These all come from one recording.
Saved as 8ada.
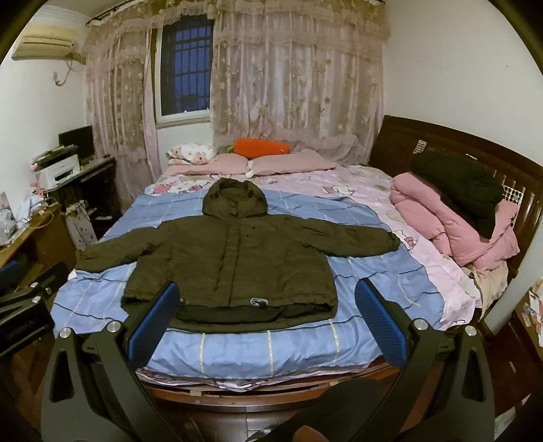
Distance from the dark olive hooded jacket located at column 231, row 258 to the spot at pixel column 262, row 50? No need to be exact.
roughly 1.7 m
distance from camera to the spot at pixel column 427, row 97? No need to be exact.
Around 1.1 m.
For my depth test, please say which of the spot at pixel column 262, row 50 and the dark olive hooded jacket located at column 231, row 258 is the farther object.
Probably the spot at pixel column 262, row 50.
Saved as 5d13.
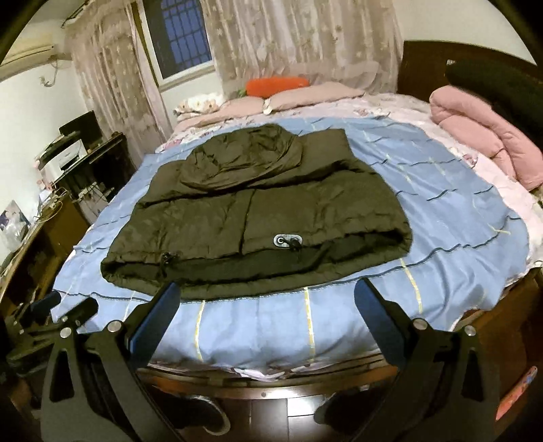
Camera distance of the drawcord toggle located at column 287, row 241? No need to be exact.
Approximately 0.3 m.
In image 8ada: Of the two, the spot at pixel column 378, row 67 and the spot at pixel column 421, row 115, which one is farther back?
The farther one is the spot at pixel column 378, row 67.
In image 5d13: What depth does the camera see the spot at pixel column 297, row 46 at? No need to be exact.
The camera is 1.2 m from the spot at pixel column 297, row 46.
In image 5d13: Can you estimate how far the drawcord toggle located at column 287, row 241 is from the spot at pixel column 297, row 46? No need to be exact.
That's roughly 1.7 m.
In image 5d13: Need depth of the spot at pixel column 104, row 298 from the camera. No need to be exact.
Roughly 0.3 m.
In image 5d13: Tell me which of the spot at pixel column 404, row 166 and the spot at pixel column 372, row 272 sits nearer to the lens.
The spot at pixel column 372, row 272 is nearer the lens.
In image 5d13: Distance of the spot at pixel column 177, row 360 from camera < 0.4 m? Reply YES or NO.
YES
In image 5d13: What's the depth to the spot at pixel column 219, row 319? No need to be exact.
That's 0.3 m.
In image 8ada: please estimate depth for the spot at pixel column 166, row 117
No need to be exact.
The spot at pixel column 166, row 117 sits about 1.7 m away.
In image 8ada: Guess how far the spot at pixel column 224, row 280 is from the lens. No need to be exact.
That's 0.6 m.
